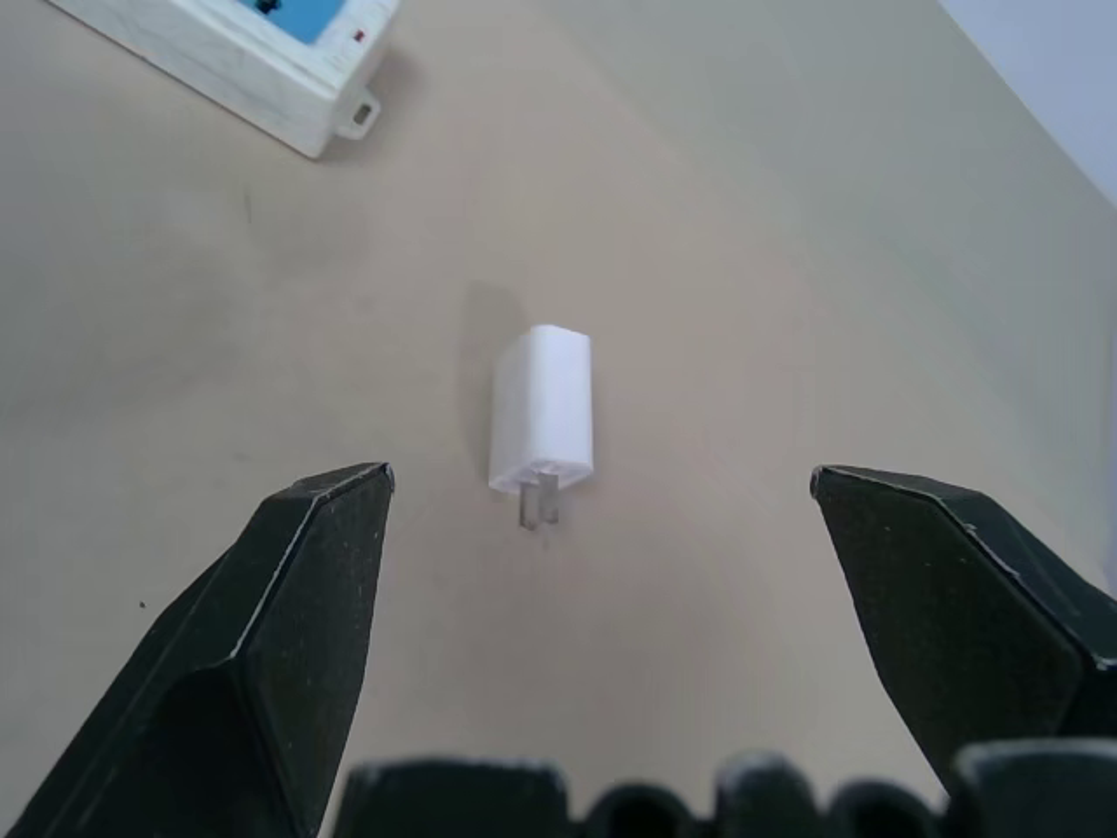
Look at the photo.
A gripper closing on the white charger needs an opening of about 3 cm.
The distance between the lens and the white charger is 21 cm.
